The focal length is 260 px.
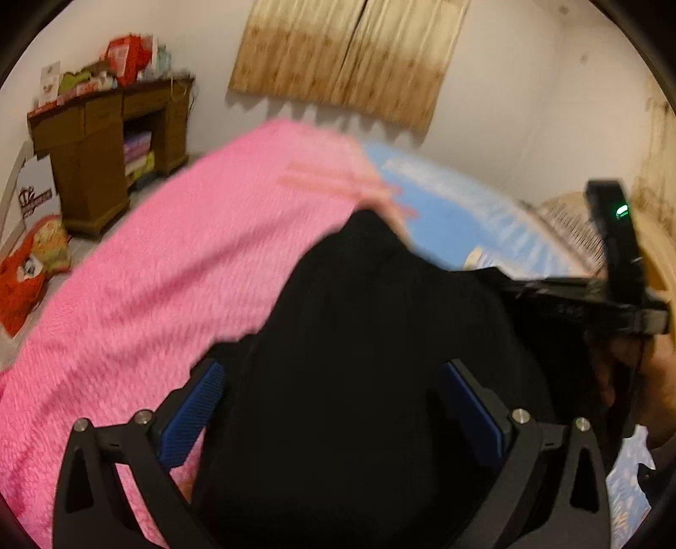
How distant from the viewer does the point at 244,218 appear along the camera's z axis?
0.29 metres

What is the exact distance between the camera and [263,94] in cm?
132.9

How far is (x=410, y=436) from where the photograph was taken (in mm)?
105

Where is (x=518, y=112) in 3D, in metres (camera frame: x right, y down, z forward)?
(1.485, -1.396, 1.284)

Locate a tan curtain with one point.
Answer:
(350, 55)

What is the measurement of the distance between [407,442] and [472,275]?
0.534 feet

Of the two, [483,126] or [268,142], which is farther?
[483,126]

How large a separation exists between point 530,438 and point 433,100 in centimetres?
198.5

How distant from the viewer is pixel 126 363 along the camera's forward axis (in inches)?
5.07

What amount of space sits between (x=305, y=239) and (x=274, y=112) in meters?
1.68

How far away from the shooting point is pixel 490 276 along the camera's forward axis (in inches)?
7.83

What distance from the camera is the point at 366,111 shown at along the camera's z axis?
144.0cm

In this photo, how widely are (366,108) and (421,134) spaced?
0.45 m

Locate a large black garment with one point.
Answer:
(350,338)

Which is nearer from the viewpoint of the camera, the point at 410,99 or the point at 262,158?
the point at 262,158

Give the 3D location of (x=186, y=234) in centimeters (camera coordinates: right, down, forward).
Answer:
(-15.4, -5.8, 24.4)

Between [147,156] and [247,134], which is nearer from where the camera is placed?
[247,134]

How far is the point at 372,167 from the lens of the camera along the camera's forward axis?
632 millimetres

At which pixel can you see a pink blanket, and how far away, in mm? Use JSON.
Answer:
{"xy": [177, 270], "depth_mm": 196}

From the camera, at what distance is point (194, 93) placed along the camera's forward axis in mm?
1275

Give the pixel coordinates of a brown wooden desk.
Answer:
(105,143)
